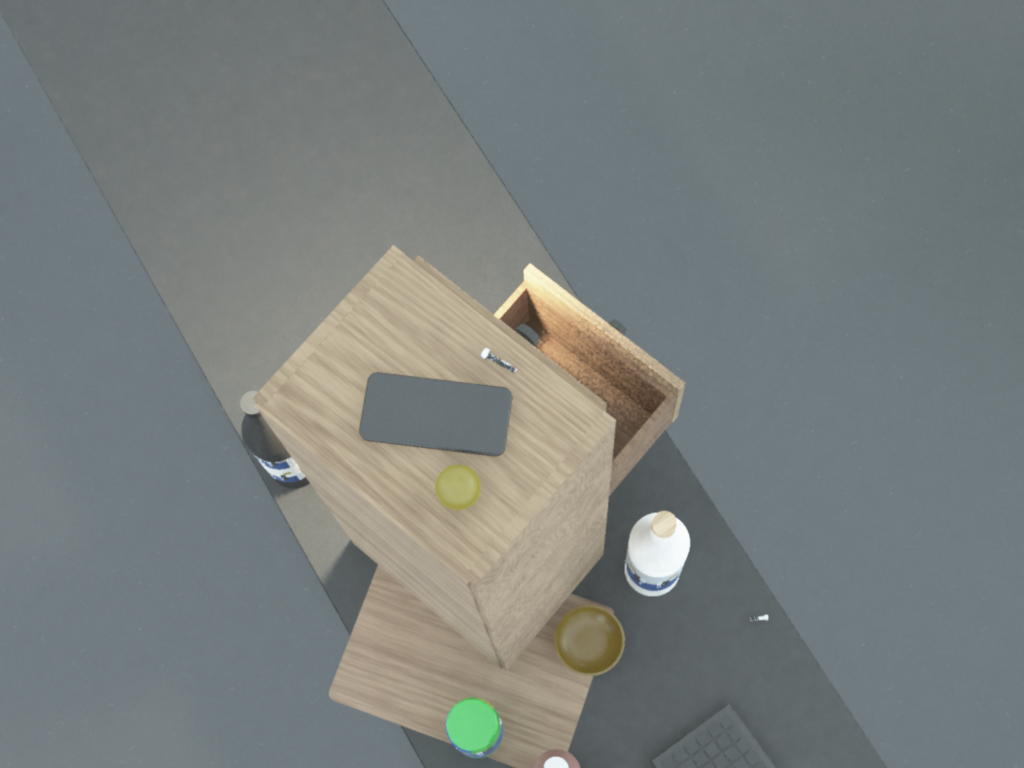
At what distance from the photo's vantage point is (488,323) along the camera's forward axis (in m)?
1.48

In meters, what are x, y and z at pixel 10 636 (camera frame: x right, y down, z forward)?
(-0.998, 0.502, 3.014)

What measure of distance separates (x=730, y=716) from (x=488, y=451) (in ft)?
2.48

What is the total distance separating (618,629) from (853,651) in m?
1.05

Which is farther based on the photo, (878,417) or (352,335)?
(878,417)

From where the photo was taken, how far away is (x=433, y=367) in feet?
4.82

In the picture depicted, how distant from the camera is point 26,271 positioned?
10.649ft

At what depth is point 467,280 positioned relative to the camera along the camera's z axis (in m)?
2.23

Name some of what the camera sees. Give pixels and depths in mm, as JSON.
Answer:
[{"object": "jar", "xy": [474, 727], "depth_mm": 1912}, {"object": "phone", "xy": [436, 414], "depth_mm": 1447}]

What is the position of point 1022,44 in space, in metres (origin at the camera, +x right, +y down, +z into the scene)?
(1.116, -0.742, 3.311)

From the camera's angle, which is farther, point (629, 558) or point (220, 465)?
point (220, 465)

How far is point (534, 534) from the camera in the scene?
1.49 metres

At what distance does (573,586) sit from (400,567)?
1.006ft

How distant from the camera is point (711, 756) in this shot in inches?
78.54

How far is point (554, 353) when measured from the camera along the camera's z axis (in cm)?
199.3

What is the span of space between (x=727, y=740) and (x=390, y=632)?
0.48 metres

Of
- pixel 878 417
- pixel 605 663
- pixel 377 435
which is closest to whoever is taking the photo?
pixel 377 435

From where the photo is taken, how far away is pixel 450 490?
1392 millimetres
